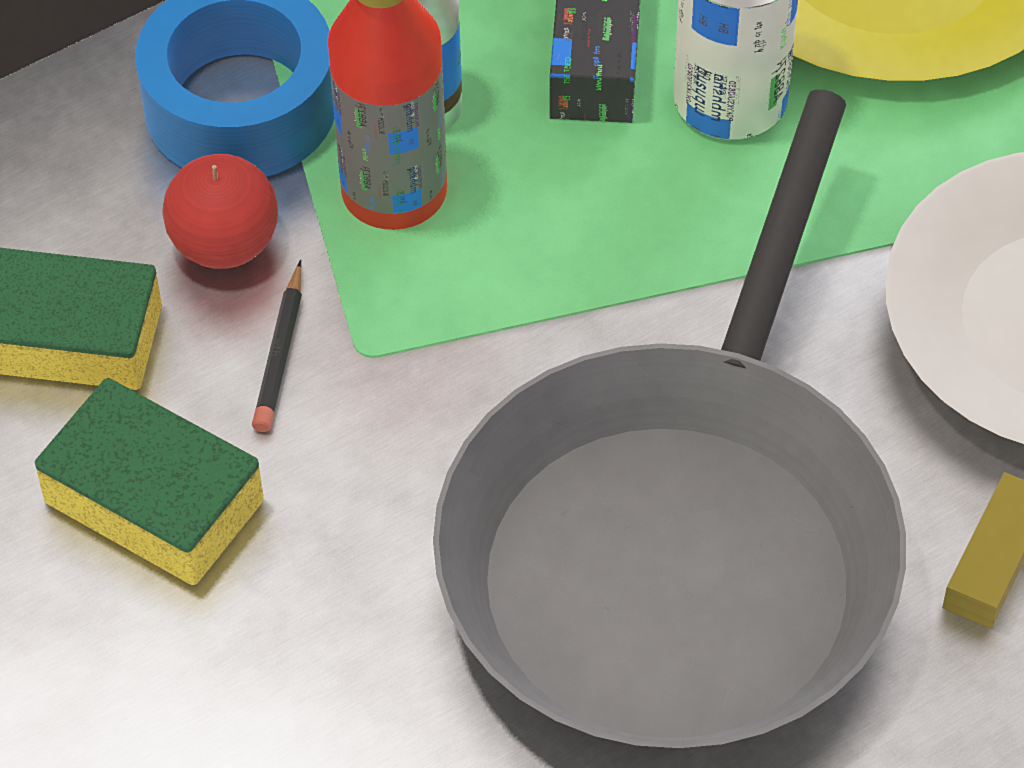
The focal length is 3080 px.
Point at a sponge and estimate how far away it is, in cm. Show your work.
Pixel: (150, 480)
Edges: (61, 429), (239, 530)
Size in the image = sqrt((239 - 61)**2 + (530 - 429)**2) = 205 px
True size ~ 10.7 cm
Distance = focal length * true size / size in the image = 3080 * 10.7 / 205 = 160.8 cm
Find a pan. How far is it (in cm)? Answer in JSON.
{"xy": [677, 523], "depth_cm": 161.2}
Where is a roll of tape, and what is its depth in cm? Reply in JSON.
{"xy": [243, 125], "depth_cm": 170.7}
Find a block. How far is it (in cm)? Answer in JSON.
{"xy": [990, 557], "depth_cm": 157.9}
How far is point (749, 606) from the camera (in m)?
1.58
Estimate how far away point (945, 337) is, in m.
1.67
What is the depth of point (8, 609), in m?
1.59
